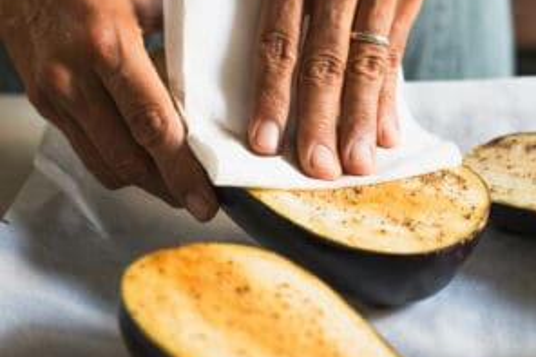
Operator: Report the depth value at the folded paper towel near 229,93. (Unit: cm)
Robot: It's roughly 78.2 cm from the lens.
